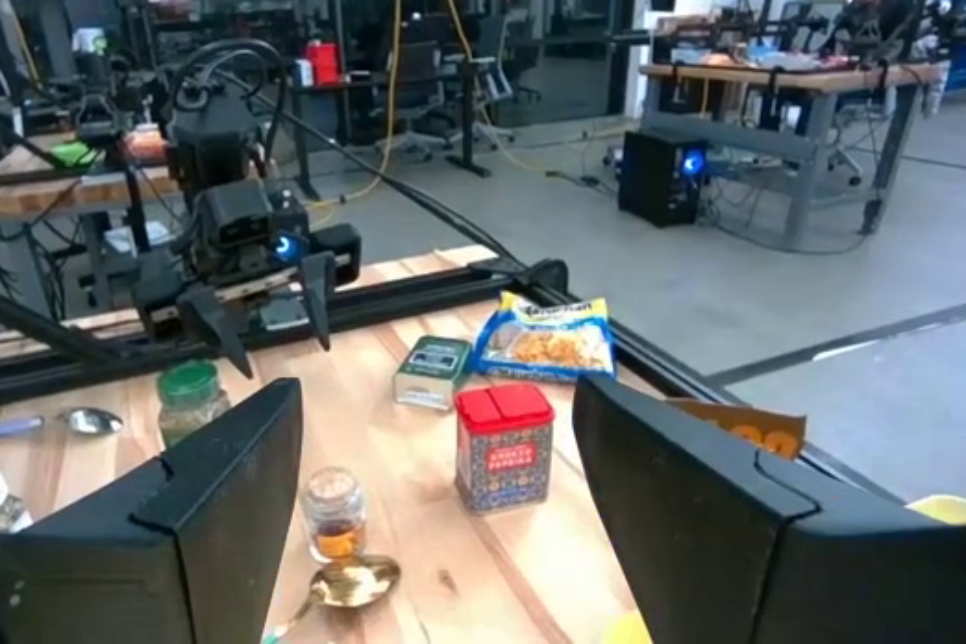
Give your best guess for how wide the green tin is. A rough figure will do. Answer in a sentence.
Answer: I'd put it at 6 centimeters.
